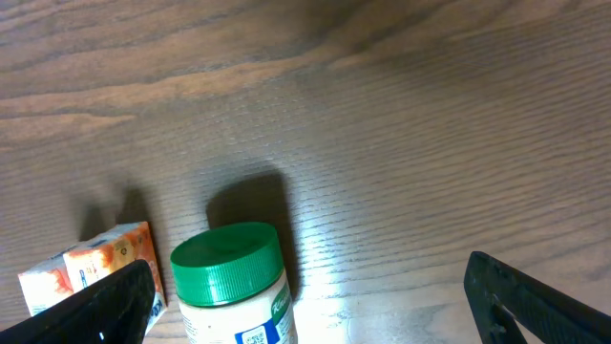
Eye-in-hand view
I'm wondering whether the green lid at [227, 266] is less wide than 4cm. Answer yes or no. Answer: No.
